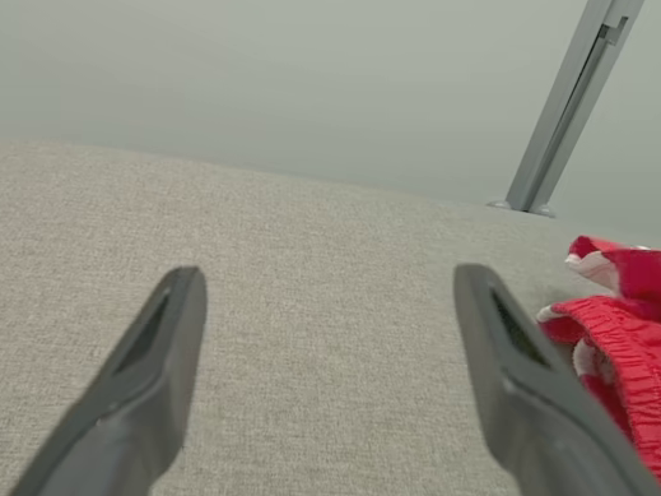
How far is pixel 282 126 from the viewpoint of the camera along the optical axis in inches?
30.06

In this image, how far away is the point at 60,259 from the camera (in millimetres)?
346

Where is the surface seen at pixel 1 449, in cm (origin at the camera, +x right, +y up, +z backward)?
(-12.5, -7.7, -24.7)

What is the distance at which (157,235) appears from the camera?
38.3 cm

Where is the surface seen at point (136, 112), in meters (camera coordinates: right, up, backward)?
(-0.230, 0.159, -0.742)

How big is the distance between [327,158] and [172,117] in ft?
0.642

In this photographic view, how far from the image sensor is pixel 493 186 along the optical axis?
83.8 cm

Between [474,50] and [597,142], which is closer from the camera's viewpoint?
[474,50]

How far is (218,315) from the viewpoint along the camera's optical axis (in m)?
0.328

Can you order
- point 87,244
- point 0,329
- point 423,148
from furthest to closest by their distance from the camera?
point 423,148 → point 87,244 → point 0,329

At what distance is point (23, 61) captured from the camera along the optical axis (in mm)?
700

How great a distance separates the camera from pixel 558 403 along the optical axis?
0.075 metres

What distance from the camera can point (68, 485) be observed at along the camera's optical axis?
0.226 ft

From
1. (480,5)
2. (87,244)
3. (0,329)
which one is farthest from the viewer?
(480,5)

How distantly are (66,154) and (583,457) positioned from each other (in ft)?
1.518

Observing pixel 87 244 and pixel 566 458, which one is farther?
pixel 87 244

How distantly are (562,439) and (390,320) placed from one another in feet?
0.915

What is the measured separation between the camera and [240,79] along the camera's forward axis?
2.387ft

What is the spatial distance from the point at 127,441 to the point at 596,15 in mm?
782

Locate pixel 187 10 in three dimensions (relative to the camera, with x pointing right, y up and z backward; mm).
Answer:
(-158, 260, -679)

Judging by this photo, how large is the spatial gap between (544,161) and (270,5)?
0.411m

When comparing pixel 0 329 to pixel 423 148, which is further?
pixel 423 148

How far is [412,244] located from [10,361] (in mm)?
253
